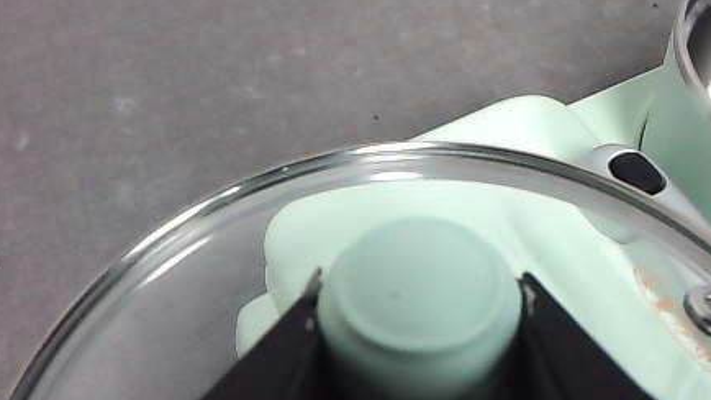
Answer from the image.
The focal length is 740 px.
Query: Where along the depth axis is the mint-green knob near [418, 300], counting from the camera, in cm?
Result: 10.4 cm
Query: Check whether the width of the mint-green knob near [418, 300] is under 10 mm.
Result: no
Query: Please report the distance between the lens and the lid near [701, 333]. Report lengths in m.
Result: 0.167 m
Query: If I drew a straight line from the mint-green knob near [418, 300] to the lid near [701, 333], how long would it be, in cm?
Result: 9.1 cm
